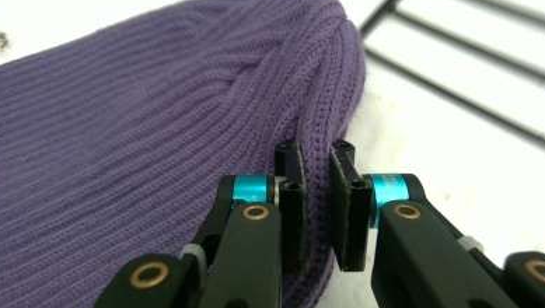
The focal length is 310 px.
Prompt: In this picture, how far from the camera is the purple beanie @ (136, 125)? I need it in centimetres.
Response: 15.1 centimetres, roughly.

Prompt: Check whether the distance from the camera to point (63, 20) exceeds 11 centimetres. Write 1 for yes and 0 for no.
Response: 1

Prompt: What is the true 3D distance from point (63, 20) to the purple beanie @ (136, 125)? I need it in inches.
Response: 5.5 inches

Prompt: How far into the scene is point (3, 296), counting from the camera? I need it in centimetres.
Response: That's 11.0 centimetres.

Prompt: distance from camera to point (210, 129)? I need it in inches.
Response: Its depth is about 5.6 inches.

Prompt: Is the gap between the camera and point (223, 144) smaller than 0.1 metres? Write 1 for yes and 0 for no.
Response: 0

